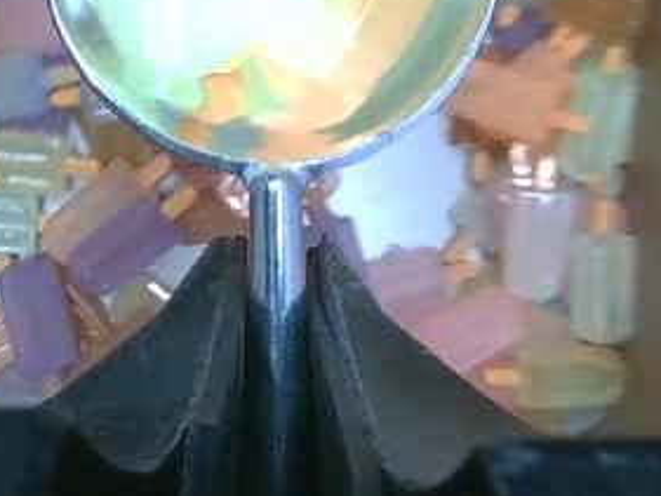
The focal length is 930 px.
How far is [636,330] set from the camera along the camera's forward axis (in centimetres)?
23.3

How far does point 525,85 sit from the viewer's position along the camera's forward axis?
0.231m

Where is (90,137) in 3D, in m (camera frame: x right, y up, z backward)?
(-0.059, 0.027, -0.225)

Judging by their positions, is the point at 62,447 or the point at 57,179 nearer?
the point at 62,447

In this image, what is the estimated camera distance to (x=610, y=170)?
0.236 metres

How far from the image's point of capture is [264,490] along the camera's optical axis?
0.103m

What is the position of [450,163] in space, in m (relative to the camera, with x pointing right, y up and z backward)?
(0.030, 0.022, -0.236)

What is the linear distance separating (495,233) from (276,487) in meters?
0.146

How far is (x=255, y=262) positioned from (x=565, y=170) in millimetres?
138

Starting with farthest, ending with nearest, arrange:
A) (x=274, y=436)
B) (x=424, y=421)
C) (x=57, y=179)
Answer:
(x=57, y=179), (x=274, y=436), (x=424, y=421)

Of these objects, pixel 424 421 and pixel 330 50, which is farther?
pixel 330 50

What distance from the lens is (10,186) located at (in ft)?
0.732

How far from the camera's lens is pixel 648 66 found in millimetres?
232

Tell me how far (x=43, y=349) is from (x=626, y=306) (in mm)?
143

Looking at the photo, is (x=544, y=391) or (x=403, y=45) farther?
(x=544, y=391)

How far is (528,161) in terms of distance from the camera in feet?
0.765

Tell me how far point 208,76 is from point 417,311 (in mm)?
132

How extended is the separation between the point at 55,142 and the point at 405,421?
16.9 centimetres

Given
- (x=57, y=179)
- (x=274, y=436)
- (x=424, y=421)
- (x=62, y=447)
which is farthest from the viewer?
(x=57, y=179)

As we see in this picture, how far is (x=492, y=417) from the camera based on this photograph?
0.082 meters

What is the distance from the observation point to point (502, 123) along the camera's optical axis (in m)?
0.230

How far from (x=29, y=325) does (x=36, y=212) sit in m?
0.027

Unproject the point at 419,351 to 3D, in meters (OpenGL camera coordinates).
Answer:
(0.009, -0.011, -0.099)
